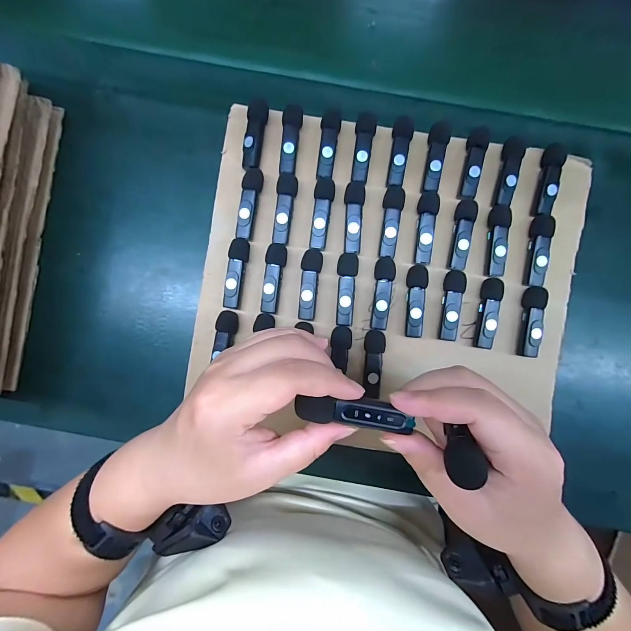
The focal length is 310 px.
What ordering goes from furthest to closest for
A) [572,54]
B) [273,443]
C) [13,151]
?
[572,54] → [13,151] → [273,443]

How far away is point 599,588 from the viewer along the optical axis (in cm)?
19.9

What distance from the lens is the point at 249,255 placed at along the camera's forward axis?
29.7 centimetres

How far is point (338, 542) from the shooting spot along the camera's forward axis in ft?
0.74

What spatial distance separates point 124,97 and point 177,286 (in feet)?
0.67

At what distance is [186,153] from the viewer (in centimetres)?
32.5

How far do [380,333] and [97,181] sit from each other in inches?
13.03

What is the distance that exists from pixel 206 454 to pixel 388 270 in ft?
0.70

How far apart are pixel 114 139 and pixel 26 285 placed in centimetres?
17.4

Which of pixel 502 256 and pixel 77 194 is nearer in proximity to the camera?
pixel 502 256

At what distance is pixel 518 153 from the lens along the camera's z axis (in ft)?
0.94

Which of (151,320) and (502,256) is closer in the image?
(502,256)

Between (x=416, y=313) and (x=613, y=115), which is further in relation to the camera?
(x=613, y=115)

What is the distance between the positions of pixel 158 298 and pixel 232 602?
261 millimetres

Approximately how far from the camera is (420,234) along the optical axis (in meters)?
0.29

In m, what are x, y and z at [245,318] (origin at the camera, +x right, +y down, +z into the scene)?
(-0.066, 0.003, 0.297)

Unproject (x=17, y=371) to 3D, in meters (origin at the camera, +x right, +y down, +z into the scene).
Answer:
(-0.304, 0.057, 0.320)

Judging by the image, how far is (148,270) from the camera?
326 millimetres

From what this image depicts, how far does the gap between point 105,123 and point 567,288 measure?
0.49 m

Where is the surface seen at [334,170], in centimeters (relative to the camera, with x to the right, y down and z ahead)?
(1.8, -13.6, 29.5)

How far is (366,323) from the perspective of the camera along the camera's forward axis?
299 mm

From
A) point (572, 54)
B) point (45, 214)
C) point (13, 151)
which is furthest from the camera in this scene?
point (572, 54)

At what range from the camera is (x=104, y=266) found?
32.7 cm
